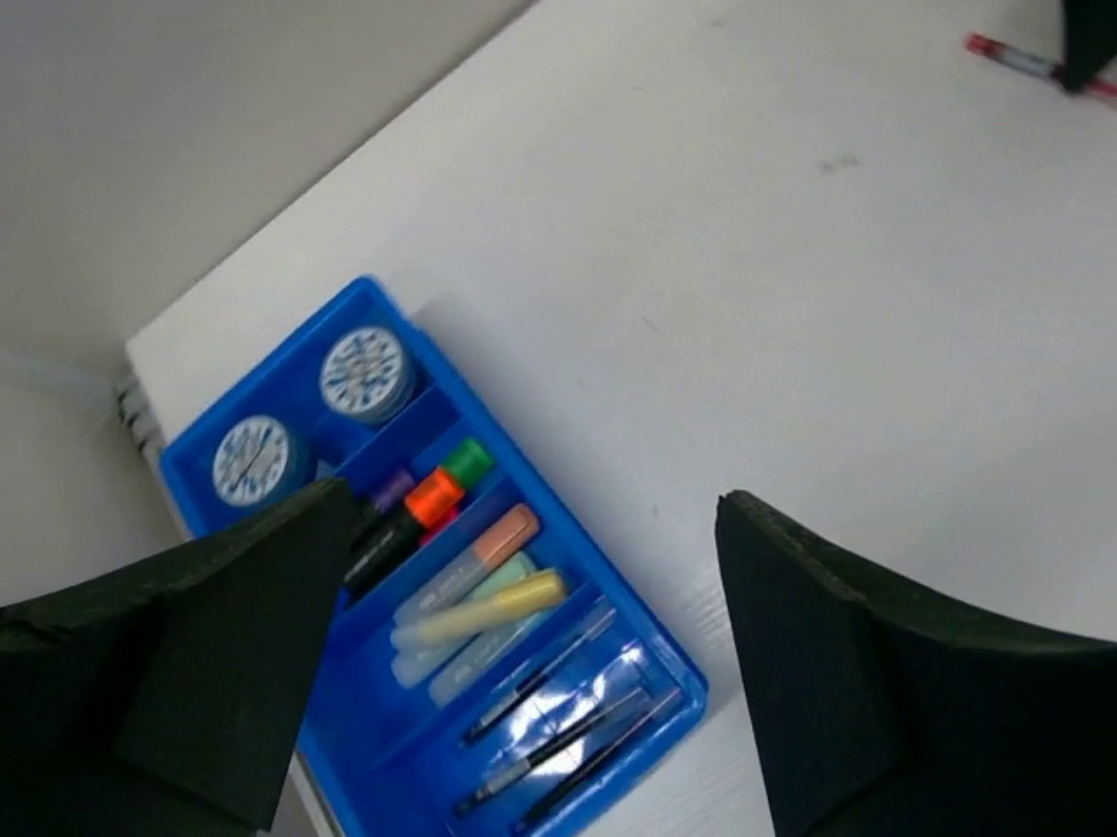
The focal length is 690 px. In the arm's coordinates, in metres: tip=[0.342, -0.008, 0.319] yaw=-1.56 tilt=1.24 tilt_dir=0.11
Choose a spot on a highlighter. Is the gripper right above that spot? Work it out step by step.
Highlighter: pixel (541, 592)
Spot straight below the gripper: (683, 610)
Gap right in the image: about -0.078 m
Gap up in the image: about 0.008 m
Image right, in the arm's axes = (cos(yaw), sin(yaw)) = (cos(-1.56), sin(-1.56)) = (0.011, -1.000)
Image up, in the arm's axes = (-sin(yaw), cos(yaw)) = (1.000, 0.011)
Move = gap right * image right + gap up * image up = -0.078 * (0.011, -1.000) + 0.008 * (1.000, 0.011) = (0.007, 0.078) m
New position = tip + move = (0.342, -0.008) + (0.007, 0.078) = (0.349, 0.070) m
Distance to move = sqrt(0.007^2 + 0.078^2) = 0.078 m
Lined up (within 0.02 m)? 0.078 >= 0.02, so no
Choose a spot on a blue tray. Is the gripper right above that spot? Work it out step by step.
Blue tray: pixel (390, 759)
Spot straight below the gripper: (683, 610)
Gap right in the image: about -0.170 m
Gap up in the image: about -0.087 m
Image right, in the arm's axes = (cos(yaw), sin(yaw)) = (cos(-1.56), sin(-1.56)) = (0.011, -1.000)
Image up, in the arm's axes = (-sin(yaw), cos(yaw)) = (1.000, 0.011)
Move = gap right * image right + gap up * image up = -0.170 * (0.011, -1.000) + (-0.087) * (1.000, 0.011) = (-0.089, 0.169) m
New position = tip + move = (0.342, -0.008) + (-0.089, 0.169) = (0.253, 0.161) m
Distance to move = sqrt((-0.089)^2 + 0.169^2) = 0.191 m
Lined up (within 0.02 m)? 0.191 >= 0.02, so no
